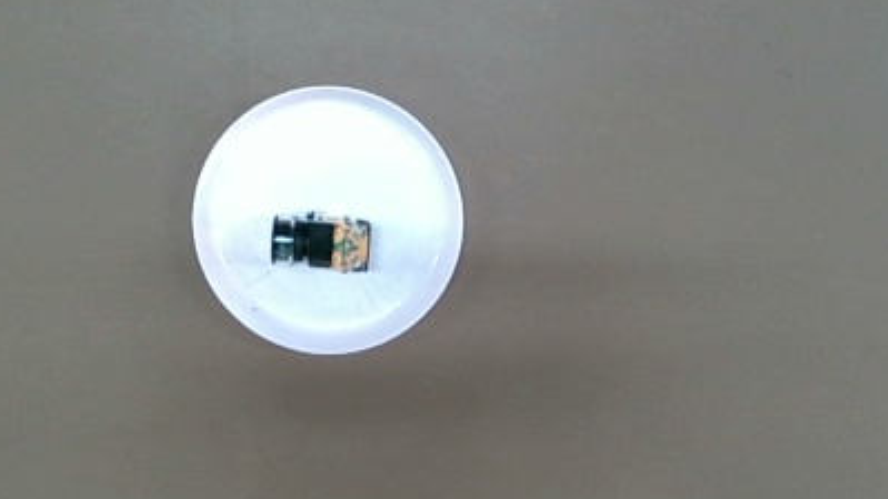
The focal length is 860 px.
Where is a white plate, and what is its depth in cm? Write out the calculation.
Location: (337, 150)
Edge pixels: (194, 220), (461, 220)
Span in the image = 461 - 194 = 267 px
Physical span ~ 18.4 cm
Depth = focal length * physical span / span in the image = 860 * 18.4 / 267 = 59.3 cm
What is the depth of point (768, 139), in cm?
59.6
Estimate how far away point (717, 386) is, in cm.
62.6
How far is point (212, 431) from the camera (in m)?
0.635
